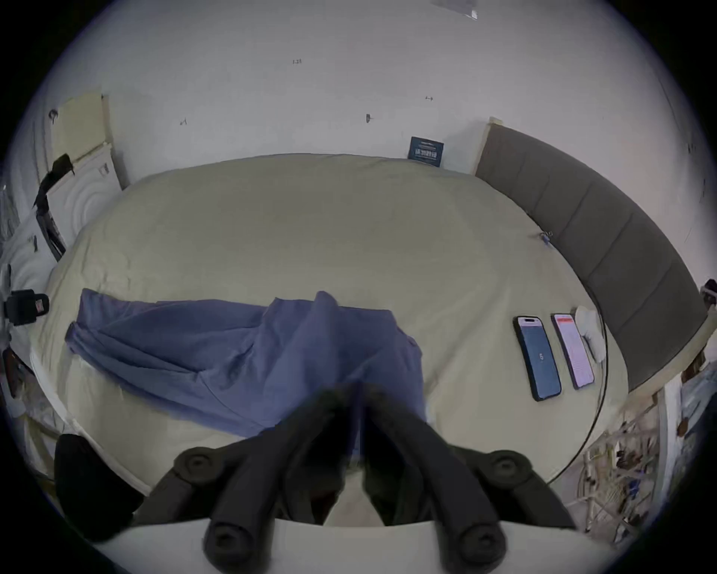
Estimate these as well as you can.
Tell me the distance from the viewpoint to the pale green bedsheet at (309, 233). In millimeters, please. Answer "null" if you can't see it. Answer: 389
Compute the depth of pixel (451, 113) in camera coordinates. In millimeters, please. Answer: 734
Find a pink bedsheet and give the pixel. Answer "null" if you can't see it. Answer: null
